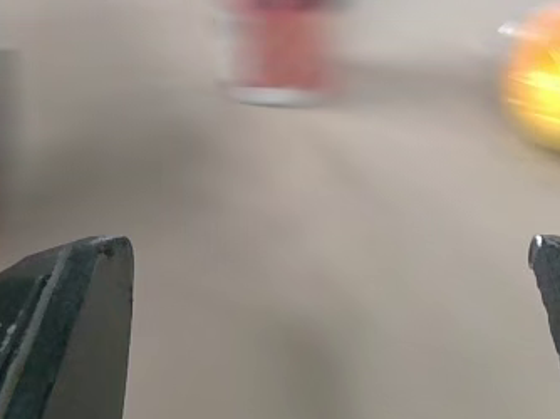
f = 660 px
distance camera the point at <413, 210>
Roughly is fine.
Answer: roughly 29 centimetres
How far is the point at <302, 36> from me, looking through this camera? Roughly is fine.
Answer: roughly 36 centimetres
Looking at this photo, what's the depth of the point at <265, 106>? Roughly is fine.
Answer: roughly 37 centimetres
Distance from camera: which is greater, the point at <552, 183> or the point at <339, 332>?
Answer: the point at <552, 183>
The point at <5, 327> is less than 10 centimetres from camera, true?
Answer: yes
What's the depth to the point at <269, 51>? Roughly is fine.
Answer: roughly 37 centimetres
